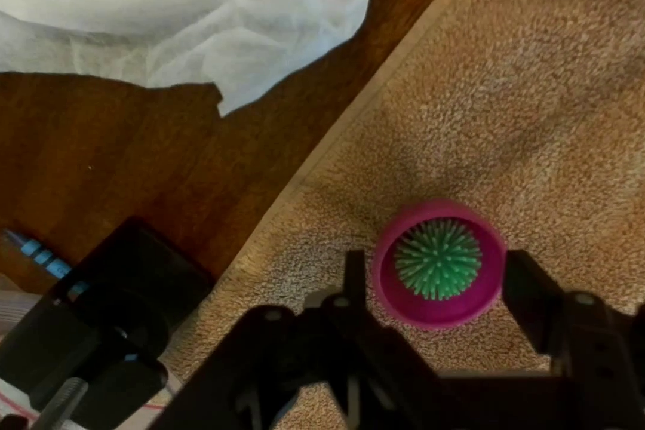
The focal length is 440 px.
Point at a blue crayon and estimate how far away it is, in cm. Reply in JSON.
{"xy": [45, 257], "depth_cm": 21.7}
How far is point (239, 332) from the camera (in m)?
0.108
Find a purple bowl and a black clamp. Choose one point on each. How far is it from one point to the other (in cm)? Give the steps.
Purple bowl: at (439, 313), depth ≈ 19.6 cm
Black clamp: at (134, 316), depth ≈ 18.3 cm
Offset in the image plane ≈ 13.0 cm
Depth offset = 19.6 − 18.3 = 1.3 cm
Total distance = √(offset in the image plane² + depth offset²) = √(13.0² + 1.3²) = 13.1 cm
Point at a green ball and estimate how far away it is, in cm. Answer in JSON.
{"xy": [438, 259], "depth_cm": 18.4}
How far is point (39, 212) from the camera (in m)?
0.213
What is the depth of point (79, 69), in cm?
17.3
